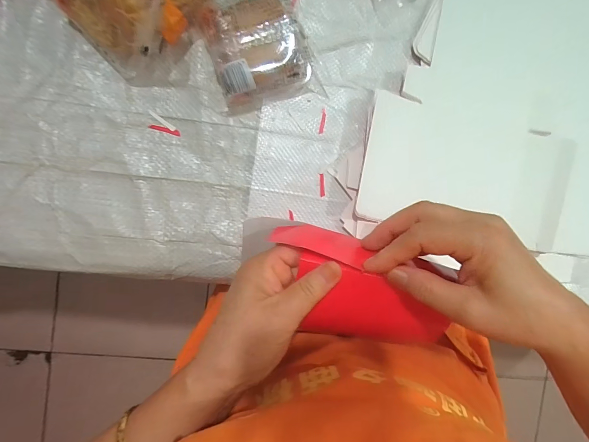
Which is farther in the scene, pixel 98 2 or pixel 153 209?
pixel 153 209

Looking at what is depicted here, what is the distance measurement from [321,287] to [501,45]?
0.333m

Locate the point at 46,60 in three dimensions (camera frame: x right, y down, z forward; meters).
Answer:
(-0.219, -0.142, 0.317)

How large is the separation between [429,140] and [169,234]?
0.938 ft

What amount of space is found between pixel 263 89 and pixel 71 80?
0.563ft

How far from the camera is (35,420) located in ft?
3.252

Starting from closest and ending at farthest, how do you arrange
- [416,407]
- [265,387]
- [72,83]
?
[416,407]
[265,387]
[72,83]

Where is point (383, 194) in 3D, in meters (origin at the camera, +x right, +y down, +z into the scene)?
(0.094, -0.027, 0.323)

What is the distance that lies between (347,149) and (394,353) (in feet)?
0.684

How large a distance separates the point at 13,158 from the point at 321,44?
308mm

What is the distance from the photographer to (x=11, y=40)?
314 mm

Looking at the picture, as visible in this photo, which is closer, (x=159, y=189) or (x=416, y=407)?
(x=416, y=407)

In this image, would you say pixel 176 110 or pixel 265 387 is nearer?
pixel 265 387

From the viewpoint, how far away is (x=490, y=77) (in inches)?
13.34

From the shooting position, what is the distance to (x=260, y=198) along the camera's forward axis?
0.331 m

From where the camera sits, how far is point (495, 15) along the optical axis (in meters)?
0.337

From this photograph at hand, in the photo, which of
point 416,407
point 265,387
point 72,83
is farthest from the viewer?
point 72,83

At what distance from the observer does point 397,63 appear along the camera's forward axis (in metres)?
0.338

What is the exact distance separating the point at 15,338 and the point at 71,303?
0.170 metres

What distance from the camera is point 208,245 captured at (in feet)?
1.093

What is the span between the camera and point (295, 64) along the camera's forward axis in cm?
30.4

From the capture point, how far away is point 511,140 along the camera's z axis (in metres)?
0.341

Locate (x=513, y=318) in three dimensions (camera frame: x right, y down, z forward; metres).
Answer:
(0.134, 0.060, 0.179)
